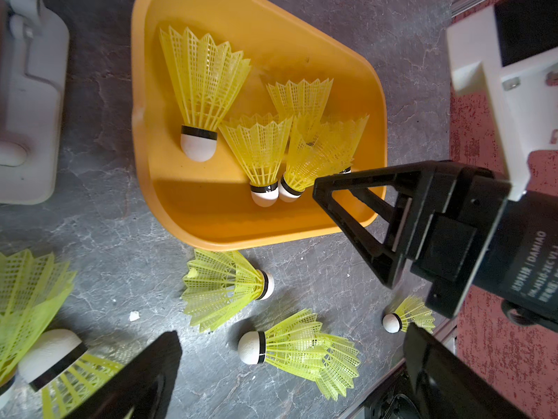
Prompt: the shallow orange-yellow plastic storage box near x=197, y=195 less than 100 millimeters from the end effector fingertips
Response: no

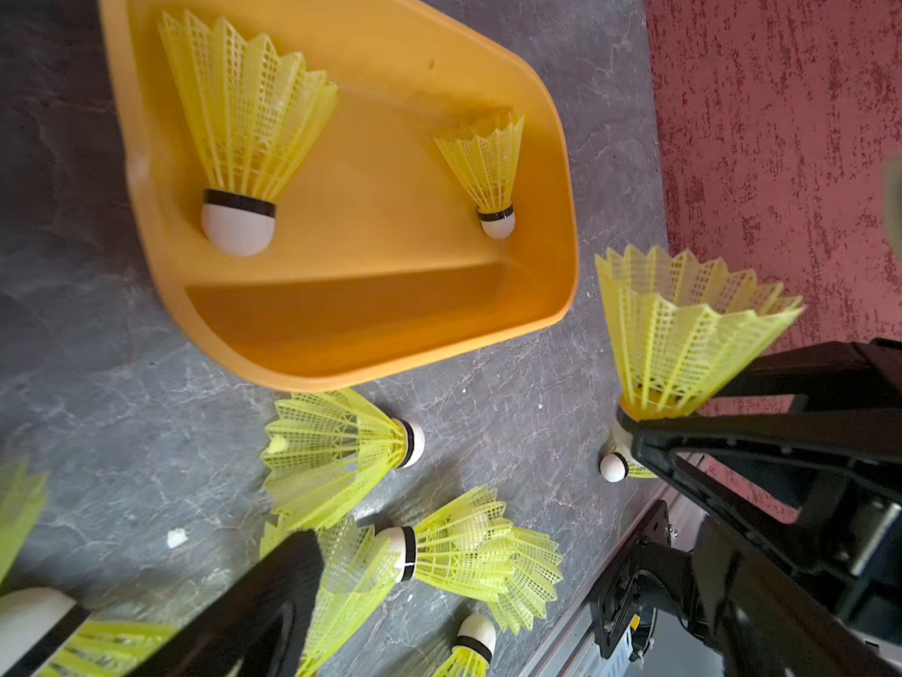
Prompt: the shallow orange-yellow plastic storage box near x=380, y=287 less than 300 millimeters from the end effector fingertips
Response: yes

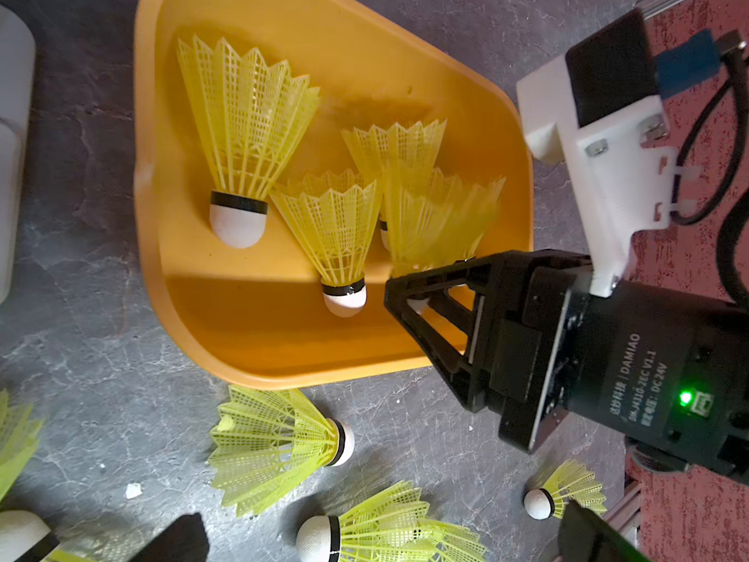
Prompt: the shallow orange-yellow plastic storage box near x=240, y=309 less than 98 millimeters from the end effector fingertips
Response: no

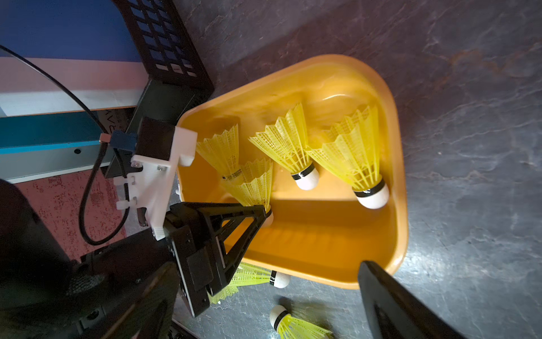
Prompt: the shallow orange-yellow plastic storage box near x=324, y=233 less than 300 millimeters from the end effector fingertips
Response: yes

